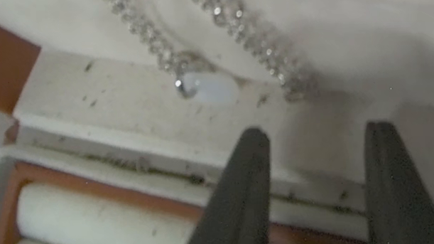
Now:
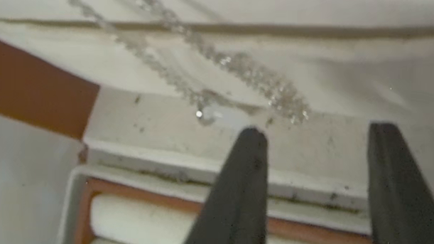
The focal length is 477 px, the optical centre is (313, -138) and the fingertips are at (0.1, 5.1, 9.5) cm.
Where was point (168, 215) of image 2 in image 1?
[123, 213]
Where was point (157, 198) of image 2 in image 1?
[108, 191]
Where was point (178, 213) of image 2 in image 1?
[137, 211]
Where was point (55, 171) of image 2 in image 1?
out of view
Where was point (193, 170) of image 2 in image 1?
[158, 157]
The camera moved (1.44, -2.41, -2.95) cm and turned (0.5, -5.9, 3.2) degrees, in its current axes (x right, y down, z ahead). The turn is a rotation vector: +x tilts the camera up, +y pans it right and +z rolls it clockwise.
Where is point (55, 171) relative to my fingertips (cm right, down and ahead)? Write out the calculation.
Same point in image 1: out of view, so can't triangulate
Estimated depth ~ 23.6 cm
Right of the camera ~ -12.8 cm
Down from the camera ~ 14.2 cm
From the fingertips = (right, down, depth) - fingertips = (-12.8, 14.2, 23.6) - (0.1, 5.1, 9.5) = (-12.9, 9.1, 14.1) cm
Is that point where the fingertips would close? no
